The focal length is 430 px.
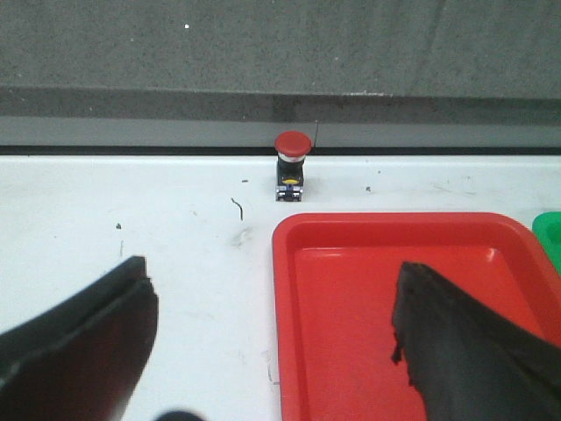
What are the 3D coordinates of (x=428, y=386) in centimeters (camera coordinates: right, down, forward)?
(3.1, 4.1, 9.1)

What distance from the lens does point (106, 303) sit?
83mm

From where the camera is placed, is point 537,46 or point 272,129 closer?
point 272,129

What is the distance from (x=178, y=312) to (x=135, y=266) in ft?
1.006

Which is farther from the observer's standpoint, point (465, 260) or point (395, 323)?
point (465, 260)

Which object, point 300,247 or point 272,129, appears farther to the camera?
point 272,129

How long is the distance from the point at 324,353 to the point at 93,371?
31.3 cm

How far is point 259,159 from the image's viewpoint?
54.1 centimetres

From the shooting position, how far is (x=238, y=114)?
492 mm

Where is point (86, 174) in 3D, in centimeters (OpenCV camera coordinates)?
(-22.6, -2.0, 50.1)

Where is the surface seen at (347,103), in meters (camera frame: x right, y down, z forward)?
(0.075, -0.100, 0.488)

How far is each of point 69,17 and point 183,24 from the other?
14.9 cm

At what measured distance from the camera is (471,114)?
0.511m

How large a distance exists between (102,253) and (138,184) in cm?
9.9

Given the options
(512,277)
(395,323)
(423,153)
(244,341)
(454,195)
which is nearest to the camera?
(395,323)

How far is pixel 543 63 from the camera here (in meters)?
0.559

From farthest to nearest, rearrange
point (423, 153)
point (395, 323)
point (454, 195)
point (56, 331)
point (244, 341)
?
1. point (423, 153)
2. point (454, 195)
3. point (244, 341)
4. point (395, 323)
5. point (56, 331)

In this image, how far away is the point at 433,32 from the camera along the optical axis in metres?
0.603

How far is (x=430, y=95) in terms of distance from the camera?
0.489 meters

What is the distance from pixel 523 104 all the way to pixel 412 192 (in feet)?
0.532

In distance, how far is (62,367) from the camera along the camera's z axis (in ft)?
0.227

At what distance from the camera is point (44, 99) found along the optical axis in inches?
18.35

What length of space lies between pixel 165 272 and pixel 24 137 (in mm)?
256
